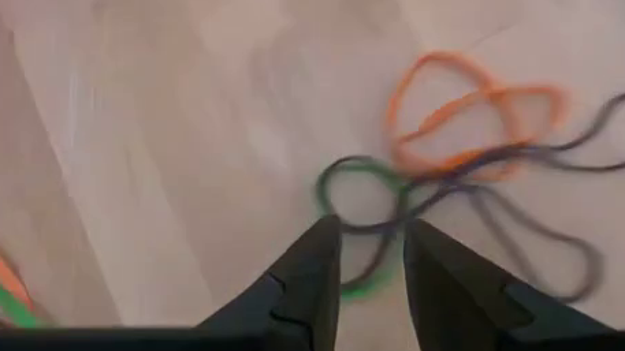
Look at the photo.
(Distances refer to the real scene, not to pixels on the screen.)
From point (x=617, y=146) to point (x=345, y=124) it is 4.7 inches.
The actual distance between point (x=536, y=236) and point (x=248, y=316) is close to 6.5 inches.
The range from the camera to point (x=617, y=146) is 7.3 inches.
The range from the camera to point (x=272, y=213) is 8.3 inches.
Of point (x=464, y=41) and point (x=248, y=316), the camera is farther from point (x=464, y=41).
